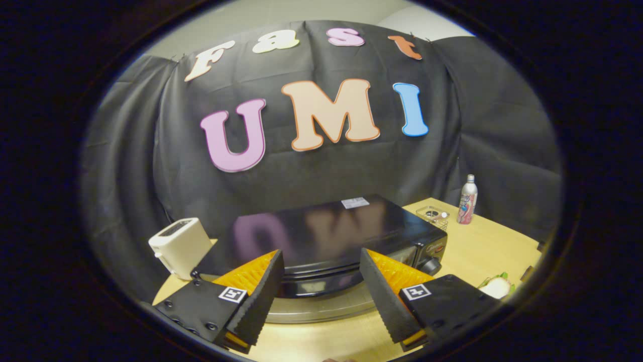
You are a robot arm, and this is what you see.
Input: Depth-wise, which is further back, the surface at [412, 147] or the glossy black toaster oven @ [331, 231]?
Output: surface at [412, 147]
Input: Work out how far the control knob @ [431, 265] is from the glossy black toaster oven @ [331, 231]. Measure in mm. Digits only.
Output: 154
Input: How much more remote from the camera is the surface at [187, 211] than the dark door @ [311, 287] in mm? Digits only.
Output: 427
